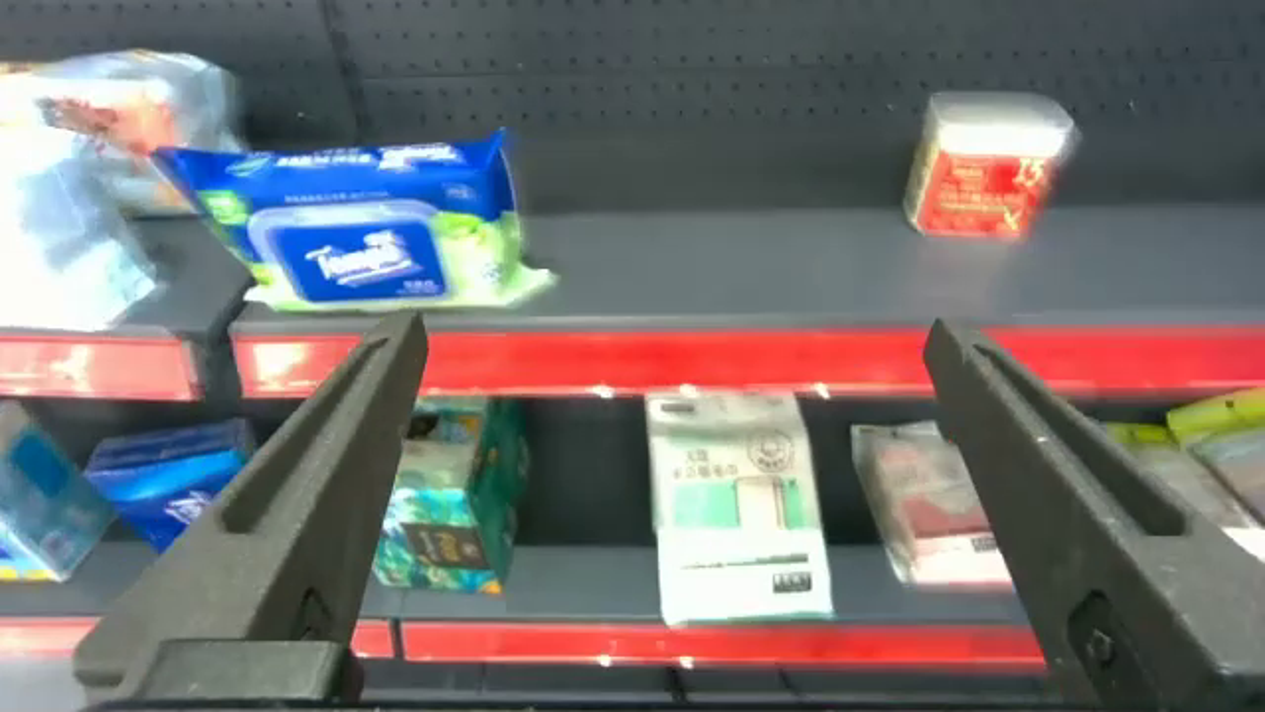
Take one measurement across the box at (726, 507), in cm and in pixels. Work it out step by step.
True size ≈ 17.7 cm
Edge pixels: (656, 513), (817, 501)
Size in the image = √((817 − 656)² + (513 − 501)²) = 161 px
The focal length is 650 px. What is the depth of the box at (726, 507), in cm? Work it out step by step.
Depth = focal length × true size / size in the image = 650 × 17.7 / 161 = 71.5 cm
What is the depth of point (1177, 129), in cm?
58.7
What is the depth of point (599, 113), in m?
0.651
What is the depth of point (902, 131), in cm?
62.2
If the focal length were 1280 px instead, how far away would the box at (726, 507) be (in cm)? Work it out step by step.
Depth = focal length × true size / size in the image = 1280 × 17.7 / 161 = 140.7 cm
